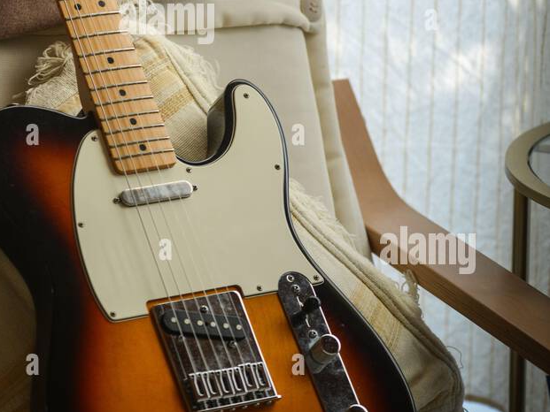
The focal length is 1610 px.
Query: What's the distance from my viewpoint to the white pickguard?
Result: 1.40 meters
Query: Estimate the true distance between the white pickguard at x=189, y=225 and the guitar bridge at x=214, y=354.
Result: 0.12 meters
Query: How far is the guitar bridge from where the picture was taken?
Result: 1.34 meters
